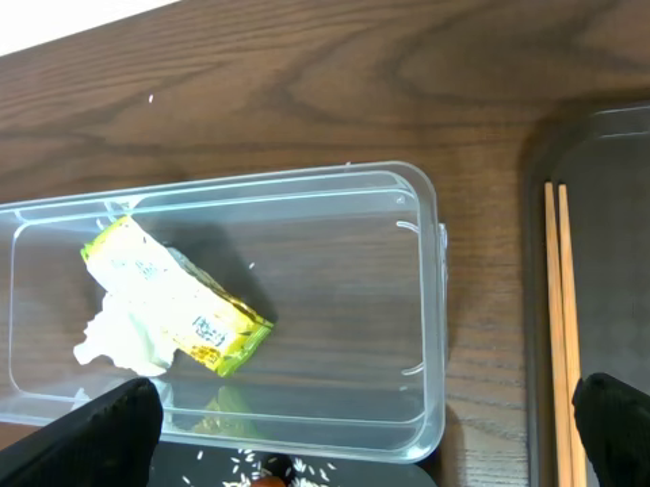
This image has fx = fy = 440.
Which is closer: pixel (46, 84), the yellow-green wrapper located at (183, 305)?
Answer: The yellow-green wrapper located at (183, 305)
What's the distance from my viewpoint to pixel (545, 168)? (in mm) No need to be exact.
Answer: Approximately 255 mm
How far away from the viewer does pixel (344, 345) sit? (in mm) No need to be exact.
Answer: Approximately 301 mm
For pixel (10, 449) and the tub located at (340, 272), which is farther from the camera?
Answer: The tub located at (340, 272)
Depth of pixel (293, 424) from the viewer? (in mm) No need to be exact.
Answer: Approximately 282 mm
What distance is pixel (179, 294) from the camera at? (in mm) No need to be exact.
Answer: Approximately 305 mm
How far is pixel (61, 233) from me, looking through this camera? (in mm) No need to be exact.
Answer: Approximately 355 mm
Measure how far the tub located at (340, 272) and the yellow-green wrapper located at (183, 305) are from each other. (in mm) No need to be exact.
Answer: Approximately 108 mm
